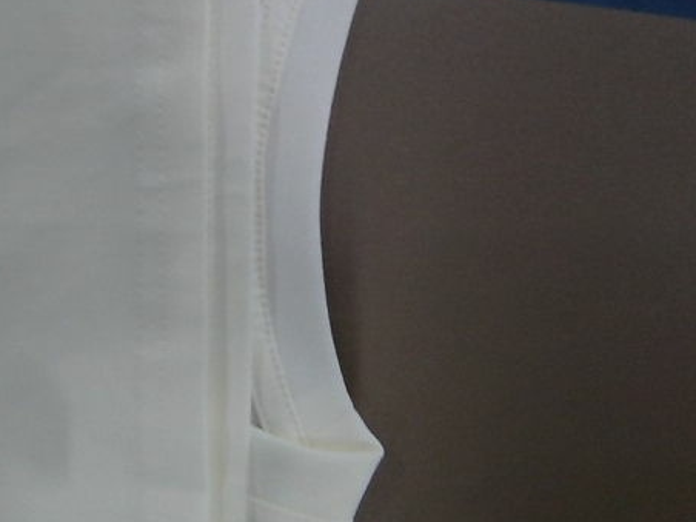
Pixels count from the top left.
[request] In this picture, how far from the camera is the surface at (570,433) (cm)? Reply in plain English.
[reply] I'd estimate 24.0 cm.
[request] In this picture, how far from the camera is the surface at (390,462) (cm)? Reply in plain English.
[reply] I'd estimate 22.2 cm.
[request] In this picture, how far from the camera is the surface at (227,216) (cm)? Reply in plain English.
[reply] I'd estimate 20.3 cm.
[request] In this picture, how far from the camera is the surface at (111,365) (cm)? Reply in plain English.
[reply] I'd estimate 19.4 cm.
